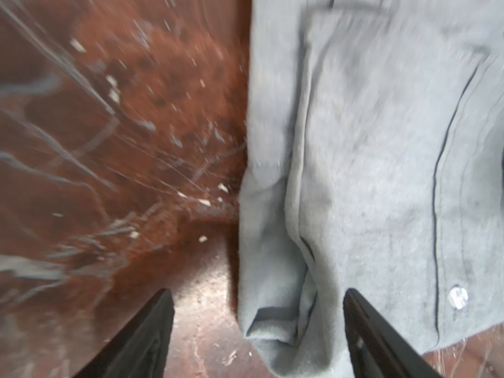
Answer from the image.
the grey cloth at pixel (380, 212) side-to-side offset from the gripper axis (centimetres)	7.0 to the right
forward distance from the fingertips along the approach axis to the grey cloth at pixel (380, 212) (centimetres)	4.5
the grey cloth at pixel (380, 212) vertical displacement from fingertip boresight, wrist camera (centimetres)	0.9 up
